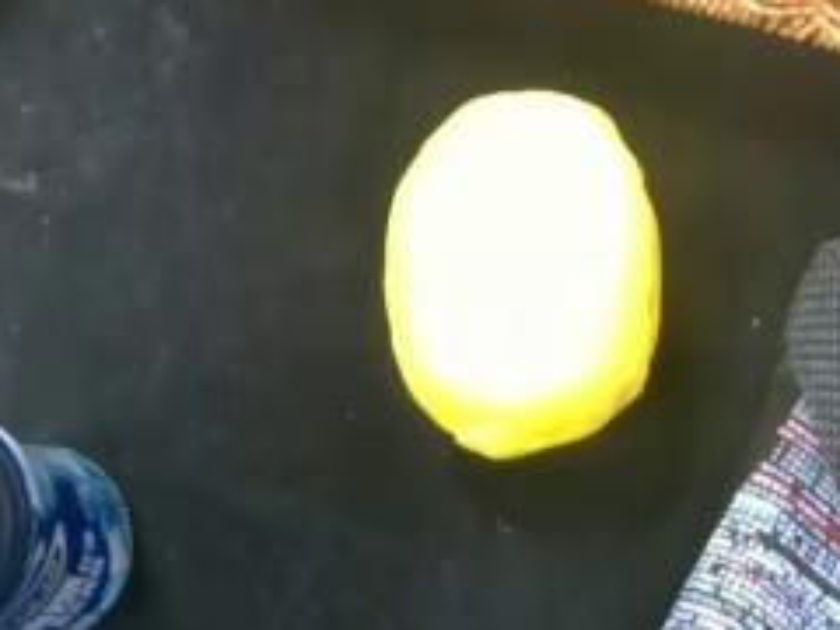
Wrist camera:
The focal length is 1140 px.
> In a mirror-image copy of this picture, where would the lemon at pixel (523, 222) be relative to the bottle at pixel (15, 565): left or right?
Left.
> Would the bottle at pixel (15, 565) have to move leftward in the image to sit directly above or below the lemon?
No.
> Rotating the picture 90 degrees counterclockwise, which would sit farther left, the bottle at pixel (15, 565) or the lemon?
The lemon.
